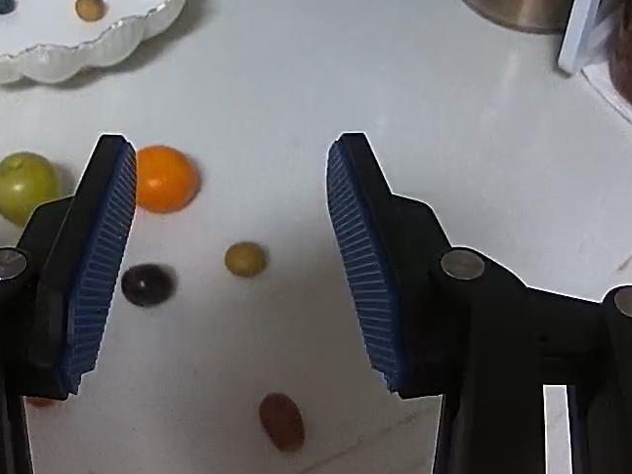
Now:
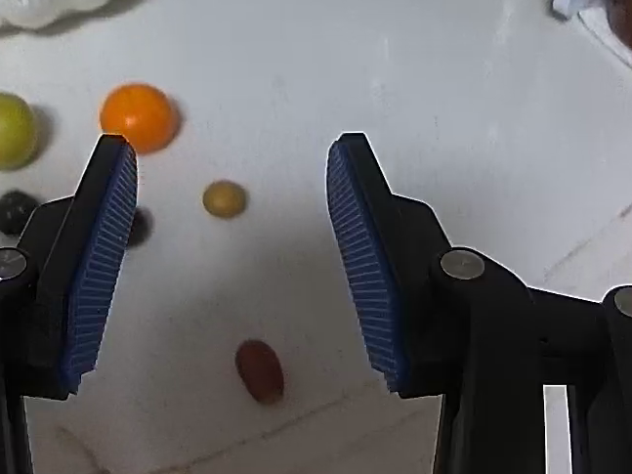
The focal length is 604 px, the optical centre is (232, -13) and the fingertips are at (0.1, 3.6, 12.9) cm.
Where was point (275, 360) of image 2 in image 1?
[296, 412]
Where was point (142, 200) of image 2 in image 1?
[164, 257]
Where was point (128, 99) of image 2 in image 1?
[150, 161]
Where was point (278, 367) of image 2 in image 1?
[299, 419]
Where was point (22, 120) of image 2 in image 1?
[46, 180]
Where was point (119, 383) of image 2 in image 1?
[148, 432]
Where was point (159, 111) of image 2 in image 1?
[180, 173]
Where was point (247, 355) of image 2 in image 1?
[270, 407]
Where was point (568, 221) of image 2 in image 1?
[569, 268]
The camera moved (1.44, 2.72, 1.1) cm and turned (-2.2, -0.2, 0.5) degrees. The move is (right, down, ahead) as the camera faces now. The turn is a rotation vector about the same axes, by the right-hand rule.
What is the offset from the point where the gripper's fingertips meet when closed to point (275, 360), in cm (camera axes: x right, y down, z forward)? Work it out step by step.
Match in image 1: (296, 412)
Lens distortion: too large to triangulate
Estimated depth ≈ 23.3 cm
Right of the camera ≈ 1.9 cm
Down from the camera ≈ 16.7 cm
From the fingertips = (right, down, depth) - fingertips = (1.9, 16.7, 23.3) - (0.1, 3.6, 12.9) = (1.8, 13.1, 10.4) cm
Would closing now pinch that exact spot? no
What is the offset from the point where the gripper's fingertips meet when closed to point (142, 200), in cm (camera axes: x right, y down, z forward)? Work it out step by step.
Match in image 1: (164, 257)
Lens distortion: too large to triangulate
Estimated depth ≈ 32.9 cm
Right of the camera ≈ -5.2 cm
Down from the camera ≈ 12.2 cm
From the fingertips = (right, down, depth) - fingertips = (-5.2, 12.2, 32.9) - (0.1, 3.6, 12.9) = (-5.3, 8.6, 20.0) cm
Would closing now pinch that exact spot? no
